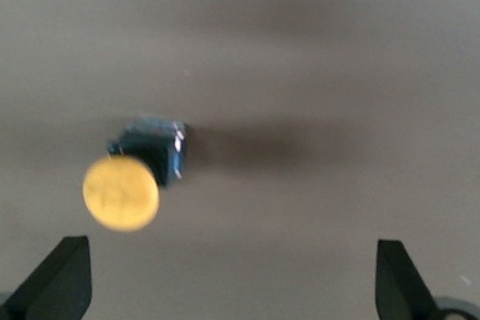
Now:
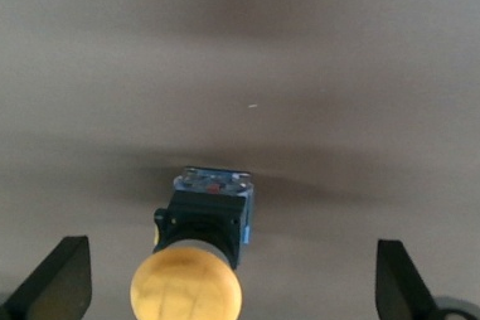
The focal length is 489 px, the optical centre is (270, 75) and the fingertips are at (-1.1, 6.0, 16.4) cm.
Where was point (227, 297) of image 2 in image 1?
[147, 192]
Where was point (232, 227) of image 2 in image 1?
[163, 156]
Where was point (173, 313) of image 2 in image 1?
[110, 200]
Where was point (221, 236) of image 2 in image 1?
[154, 162]
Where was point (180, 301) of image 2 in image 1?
[115, 193]
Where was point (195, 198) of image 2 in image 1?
[139, 136]
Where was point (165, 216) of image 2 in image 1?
[115, 146]
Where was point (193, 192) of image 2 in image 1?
[138, 132]
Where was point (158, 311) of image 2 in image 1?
[100, 200]
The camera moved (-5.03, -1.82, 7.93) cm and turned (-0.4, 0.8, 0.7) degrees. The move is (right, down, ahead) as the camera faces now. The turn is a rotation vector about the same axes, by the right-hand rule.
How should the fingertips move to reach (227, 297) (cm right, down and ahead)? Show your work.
Same point in image 1: (147, 192)
Lens distortion: small
Corrected for the turn = (147, 192) rotated by (0.4, -0.8, -0.7) degrees = (141, 190)
Disparity in y = 190 - 297 = -107 px
Pixels from centre = 190 - 75 = 115 px
Depth = (focal length × move down - pixels from centre × move ahead) / disparity = (489 × (-1.82) - 115 × 7.93) / (-107) = (-889.98 - 911.95) / (-107) = -1801.93 / (-107) = 16.8 cm
Right of the camera = (x - centre x) × depth / focal length = (227 - 270) × 16.8 / 489 = -1.5 cm
Down from the camera = (y - centre y) × depth / focal length = (297 - 75) × 16.8 / 489 = 7.6 cm
Offset = (right, down, depth) - fingertips = (-1.5, 7.6, 16.8) - (-1.1, 6.0, 16.4) = (-0.4, 1.6, 0.4) cm
Between the fingers? maybe
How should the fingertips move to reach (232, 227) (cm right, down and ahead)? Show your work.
Same point in image 1: (163, 156)
Lens distortion: small
Corrected for the turn = (163, 156) rotated by (0.4, -0.8, -0.7) degrees = (157, 154)
Disparity in x = 157 - 232 = -75 px
Pixels from centre = 157 - 270 = -113 px
Depth = (focal length × move right - pixels from centre × move ahead) / disparity = (489 × (-5.03) - (-113) × 7.93) / (-75) = (-2459.67 - (-896.09)) / (-75) = -1563.58 / (-75) = 20.8 cm
Right of the camera = (x - centre x) × depth / focal length = (232 - 270) × 20.8 / 489 = -1.6 cm
Down from the camera = (y - centre y) × depth / focal length = (227 - 75) × 20.8 / 489 = 6.5 cm
Offset = (right, down, depth) - fingertips = (-1.6, 6.5, 20.8) - (-1.1, 6.0, 16.4) = (-0.5, 0.5, 4.4) cm
Between the fingers? no
